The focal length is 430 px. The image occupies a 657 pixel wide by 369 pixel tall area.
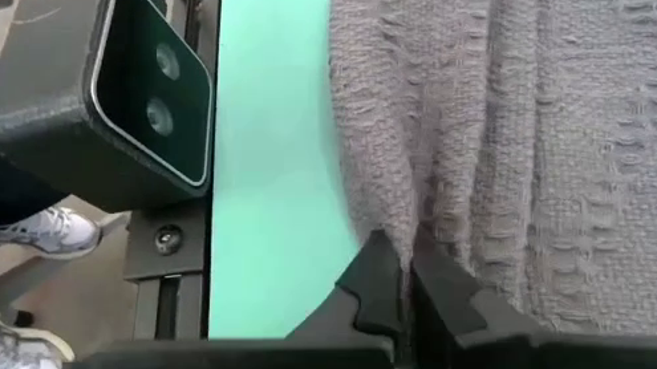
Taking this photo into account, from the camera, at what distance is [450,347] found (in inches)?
2.35

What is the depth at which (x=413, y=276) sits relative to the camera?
8.1 cm

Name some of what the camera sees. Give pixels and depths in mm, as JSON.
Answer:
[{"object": "towel", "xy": [560, 124], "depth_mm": 99}]

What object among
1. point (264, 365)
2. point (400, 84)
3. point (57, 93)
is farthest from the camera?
point (400, 84)

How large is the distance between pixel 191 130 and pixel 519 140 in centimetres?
7.8

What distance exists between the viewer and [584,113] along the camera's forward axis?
9.9 centimetres

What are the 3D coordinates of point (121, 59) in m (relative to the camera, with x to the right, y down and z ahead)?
(-0.040, -0.024, 0.084)

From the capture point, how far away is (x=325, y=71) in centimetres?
11.5

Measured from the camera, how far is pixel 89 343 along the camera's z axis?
0.861 metres

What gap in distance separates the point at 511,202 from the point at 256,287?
0.060 m

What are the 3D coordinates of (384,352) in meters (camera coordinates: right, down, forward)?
(0.004, 0.013, 0.034)

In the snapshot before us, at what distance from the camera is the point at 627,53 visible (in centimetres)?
10.0

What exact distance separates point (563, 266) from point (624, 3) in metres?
0.070

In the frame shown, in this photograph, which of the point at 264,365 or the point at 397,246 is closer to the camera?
the point at 264,365

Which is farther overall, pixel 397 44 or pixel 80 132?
pixel 397 44

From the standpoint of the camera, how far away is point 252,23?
4.98 inches

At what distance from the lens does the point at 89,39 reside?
0.078 meters

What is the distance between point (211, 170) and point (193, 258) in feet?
0.073
